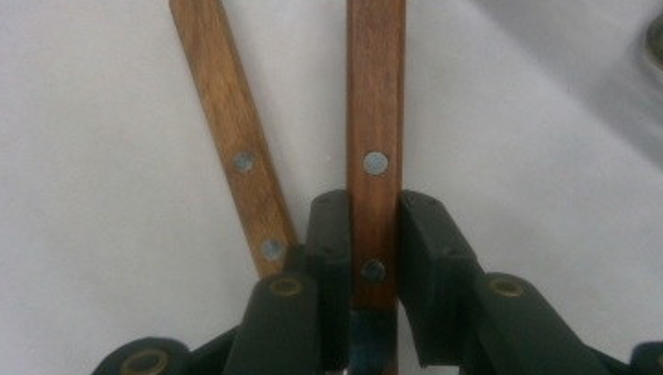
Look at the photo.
The estimated depth of the knife handle at <375, 140> from the camera is 8 centimeters.
The picture puts the spot at <48, 90> at a depth of 14 centimeters.
From the spot at <142, 113> to the knife handle at <375, 140> it is 9 centimeters.
